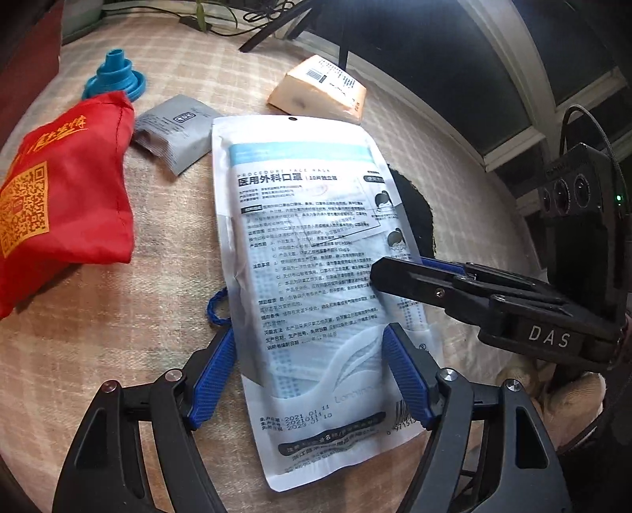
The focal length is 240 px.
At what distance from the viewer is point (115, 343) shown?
0.085 meters

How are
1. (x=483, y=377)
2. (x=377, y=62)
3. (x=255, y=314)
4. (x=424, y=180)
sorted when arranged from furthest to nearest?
(x=377, y=62) > (x=424, y=180) > (x=483, y=377) > (x=255, y=314)

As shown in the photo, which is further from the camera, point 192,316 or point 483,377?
point 483,377

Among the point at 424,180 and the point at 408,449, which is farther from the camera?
the point at 424,180

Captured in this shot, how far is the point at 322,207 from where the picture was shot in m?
0.135

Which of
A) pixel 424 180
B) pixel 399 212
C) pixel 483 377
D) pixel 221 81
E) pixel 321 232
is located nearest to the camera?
pixel 321 232

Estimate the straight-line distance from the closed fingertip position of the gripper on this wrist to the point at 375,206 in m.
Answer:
0.084

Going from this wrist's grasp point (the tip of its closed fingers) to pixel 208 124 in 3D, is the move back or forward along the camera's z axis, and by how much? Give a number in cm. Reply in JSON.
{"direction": "forward", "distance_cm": 2.0}

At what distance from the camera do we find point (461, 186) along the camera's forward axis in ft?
1.384

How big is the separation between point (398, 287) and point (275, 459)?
0.359 ft

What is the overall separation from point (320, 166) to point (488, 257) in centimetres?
40.7

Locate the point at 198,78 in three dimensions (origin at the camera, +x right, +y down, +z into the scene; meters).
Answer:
(-0.110, -0.180, 0.168)

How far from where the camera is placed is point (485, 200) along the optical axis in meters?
0.529

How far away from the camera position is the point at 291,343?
108mm

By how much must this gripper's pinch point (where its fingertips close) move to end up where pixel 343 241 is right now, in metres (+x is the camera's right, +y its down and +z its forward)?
(0.018, -0.046, 0.002)

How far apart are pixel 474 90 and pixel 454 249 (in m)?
0.559

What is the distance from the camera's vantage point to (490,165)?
2.367 feet

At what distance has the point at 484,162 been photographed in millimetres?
735

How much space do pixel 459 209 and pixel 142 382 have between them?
46.3 centimetres

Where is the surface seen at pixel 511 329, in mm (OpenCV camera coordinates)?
(70, 23, 61)

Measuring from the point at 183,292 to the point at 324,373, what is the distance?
0.082 meters

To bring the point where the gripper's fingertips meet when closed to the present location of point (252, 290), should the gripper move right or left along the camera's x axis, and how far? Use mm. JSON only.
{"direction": "left", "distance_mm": 27}

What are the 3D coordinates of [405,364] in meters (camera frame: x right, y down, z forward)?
(0.038, 0.041, 0.086)

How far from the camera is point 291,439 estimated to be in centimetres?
9.4

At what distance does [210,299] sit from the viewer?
0.394 ft

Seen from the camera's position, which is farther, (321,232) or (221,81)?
(221,81)

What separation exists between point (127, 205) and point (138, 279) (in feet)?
0.127
